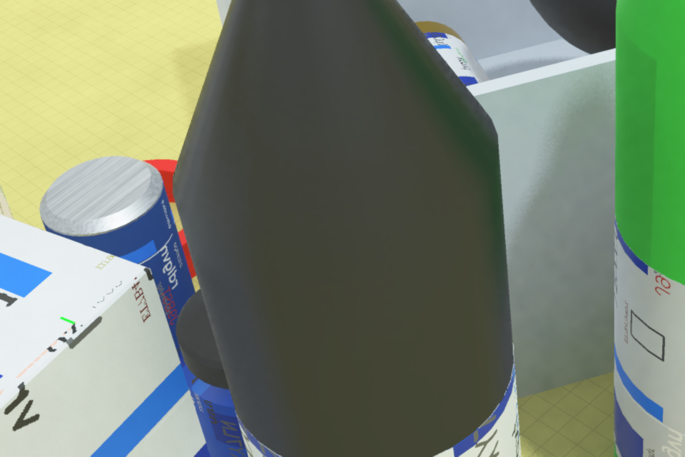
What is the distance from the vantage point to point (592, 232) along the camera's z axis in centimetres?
49.7

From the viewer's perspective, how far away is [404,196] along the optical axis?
27.9 cm

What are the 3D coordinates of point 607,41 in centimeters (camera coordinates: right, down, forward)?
(12.3, -8.6, 54.2)

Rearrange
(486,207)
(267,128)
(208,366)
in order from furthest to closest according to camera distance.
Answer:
1. (208,366)
2. (486,207)
3. (267,128)

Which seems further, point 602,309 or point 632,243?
point 602,309

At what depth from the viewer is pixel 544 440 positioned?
526mm

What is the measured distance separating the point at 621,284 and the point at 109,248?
0.207 metres

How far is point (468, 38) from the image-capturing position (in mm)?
770

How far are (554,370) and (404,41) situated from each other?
0.294 metres

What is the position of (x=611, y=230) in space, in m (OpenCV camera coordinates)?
(0.115, 0.001, 0.499)

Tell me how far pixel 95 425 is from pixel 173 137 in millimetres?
468

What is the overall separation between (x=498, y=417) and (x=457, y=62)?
0.354 m

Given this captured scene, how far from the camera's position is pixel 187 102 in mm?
798

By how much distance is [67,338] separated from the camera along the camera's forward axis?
0.298 metres

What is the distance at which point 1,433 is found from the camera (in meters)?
0.285

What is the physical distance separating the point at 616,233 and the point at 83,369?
19.0cm

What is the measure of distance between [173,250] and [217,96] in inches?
8.98

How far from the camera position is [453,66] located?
0.657 meters

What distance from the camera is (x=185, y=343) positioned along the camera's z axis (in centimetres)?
45.7

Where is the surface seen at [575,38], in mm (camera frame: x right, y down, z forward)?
(111, -90, 558)

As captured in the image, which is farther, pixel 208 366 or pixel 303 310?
pixel 208 366

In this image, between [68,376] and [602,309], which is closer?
[68,376]

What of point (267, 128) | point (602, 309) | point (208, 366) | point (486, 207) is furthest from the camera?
point (602, 309)
